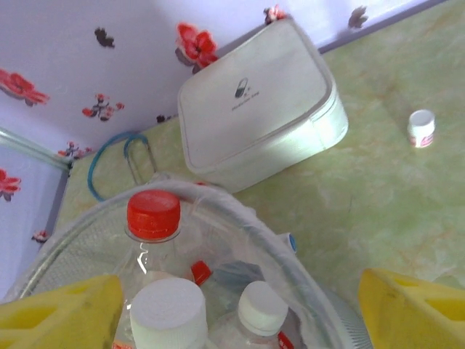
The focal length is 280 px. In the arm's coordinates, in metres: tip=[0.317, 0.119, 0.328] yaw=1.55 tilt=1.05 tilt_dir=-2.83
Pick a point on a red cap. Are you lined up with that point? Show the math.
Red cap: pixel (153, 214)
Spot straight below the gripper: (282, 297)
Gap right in the image: about -0.064 m
Gap up in the image: about 0.046 m
Image right, in the arm's axes = (cos(yaw), sin(yaw)) = (cos(1.55), sin(1.55)) = (0.021, 1.000)
Image up, in the arm's axes = (-sin(yaw), cos(yaw)) = (-1.000, 0.021)
Move = gap right * image right + gap up * image up = -0.064 * (0.021, 1.000) + 0.046 * (-1.000, 0.021) = (-0.047, -0.063) m
Target = tip + move = (0.317, 0.119) + (-0.047, -0.063) = (0.270, 0.056) m
Distance to move = sqrt((-0.047)^2 + (-0.063)^2) = 0.079 m
Lined up (within 0.02 m)? 0.079 >= 0.02, so no
